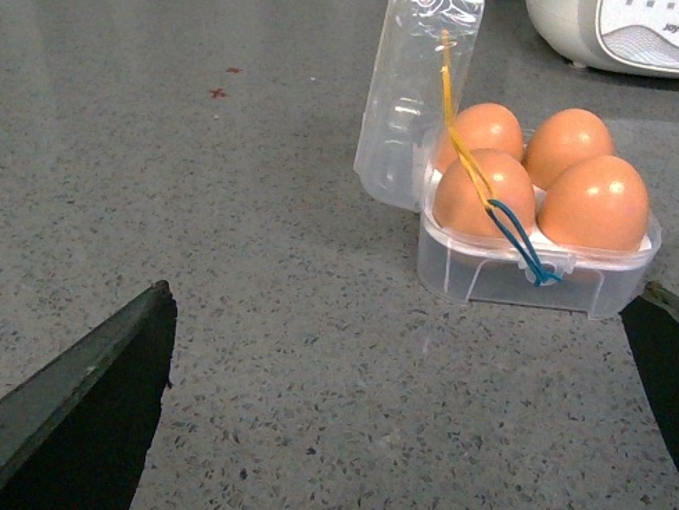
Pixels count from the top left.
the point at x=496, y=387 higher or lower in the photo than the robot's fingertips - lower
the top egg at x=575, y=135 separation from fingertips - 18 cm
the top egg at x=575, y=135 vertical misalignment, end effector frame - down 4 cm
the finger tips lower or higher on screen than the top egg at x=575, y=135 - lower
